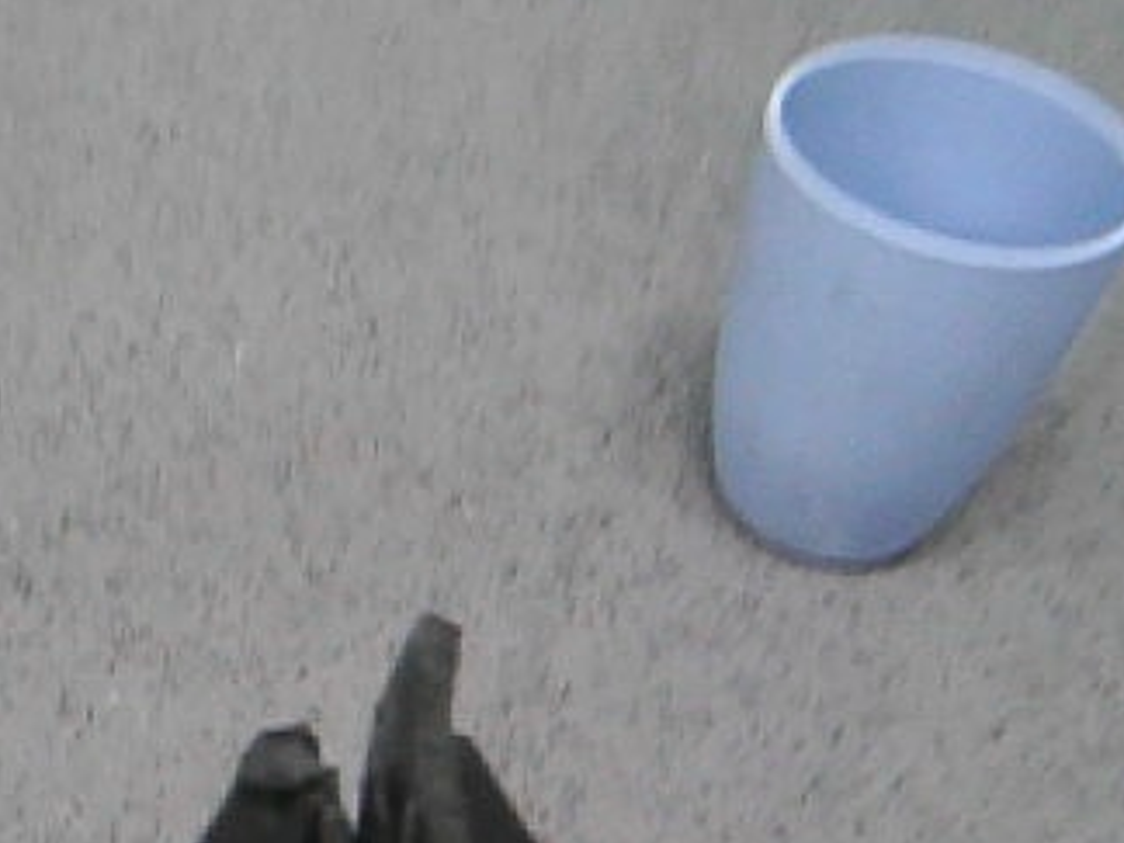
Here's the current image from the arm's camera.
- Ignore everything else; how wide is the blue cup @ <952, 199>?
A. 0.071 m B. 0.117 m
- A. 0.071 m
